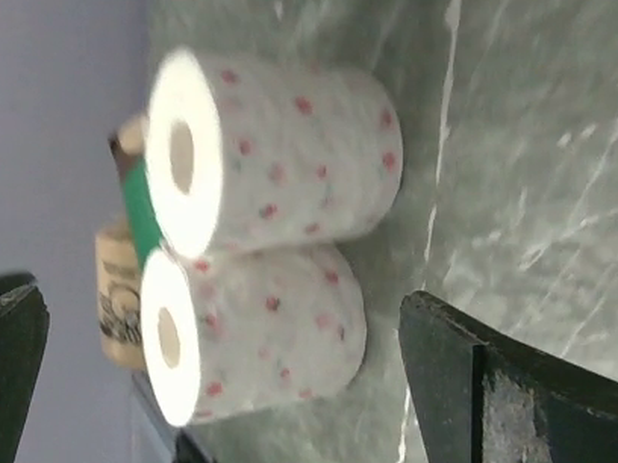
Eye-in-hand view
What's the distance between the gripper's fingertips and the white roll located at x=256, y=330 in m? 0.194m
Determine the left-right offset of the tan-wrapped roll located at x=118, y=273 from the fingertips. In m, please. 0.111m to the left
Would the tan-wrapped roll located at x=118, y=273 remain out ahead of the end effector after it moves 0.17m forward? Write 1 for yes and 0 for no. 1
